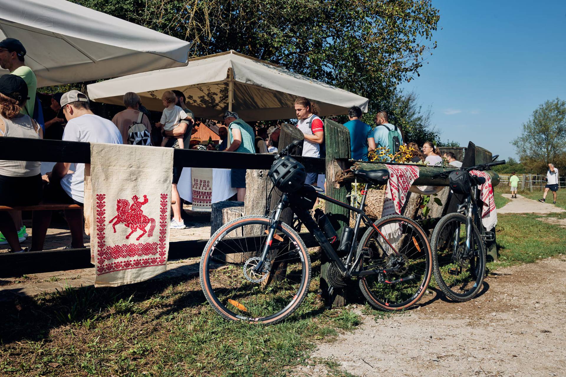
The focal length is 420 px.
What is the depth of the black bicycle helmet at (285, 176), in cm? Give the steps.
Edge pixels: (272, 163), (304, 183)
Real span ≈ 26.8 cm
Span in the image = √((304 - 272)² + (183 - 163)²) = 38 px
Depth = focal length × real span / span in the image = 420 × 26.8 / 38 = 296.2 cm
